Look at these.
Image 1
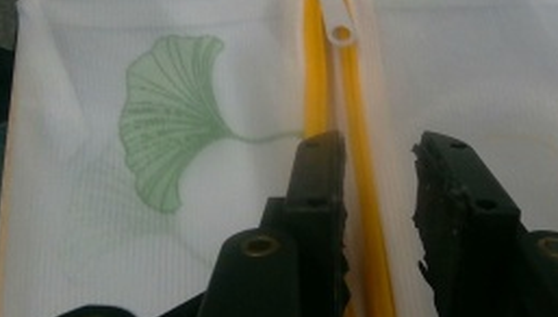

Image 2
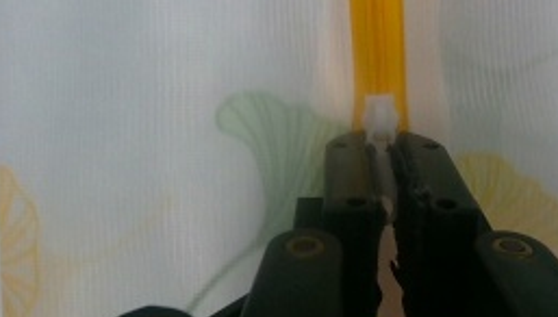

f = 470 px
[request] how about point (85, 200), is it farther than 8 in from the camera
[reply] No
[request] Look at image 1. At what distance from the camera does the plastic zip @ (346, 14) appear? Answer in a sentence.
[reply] The z-distance from the camera to the plastic zip @ (346, 14) is 5.8 in.
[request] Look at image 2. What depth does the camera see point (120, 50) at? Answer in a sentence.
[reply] Point (120, 50) sits 4.7 in from the camera.
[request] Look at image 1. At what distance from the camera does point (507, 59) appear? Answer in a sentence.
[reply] From where the picture was taken, point (507, 59) is about 5.8 in away.
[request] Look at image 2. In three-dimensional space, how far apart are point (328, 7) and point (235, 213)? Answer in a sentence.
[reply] Measured point to point, point (328, 7) and point (235, 213) are 1.9 in apart.
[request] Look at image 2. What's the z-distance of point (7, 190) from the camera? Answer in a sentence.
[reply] The depth at point (7, 190) is 4.0 in.
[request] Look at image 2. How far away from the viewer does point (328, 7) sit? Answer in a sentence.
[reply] Point (328, 7) is at a depth of 3.8 in.
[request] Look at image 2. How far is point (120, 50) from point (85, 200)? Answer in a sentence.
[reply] Going straight from point (120, 50) to point (85, 200) covers 1.5 in.
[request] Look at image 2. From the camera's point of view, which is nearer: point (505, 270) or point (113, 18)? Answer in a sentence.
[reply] The nearer to the camera, of point (505, 270) and point (113, 18), is point (505, 270).
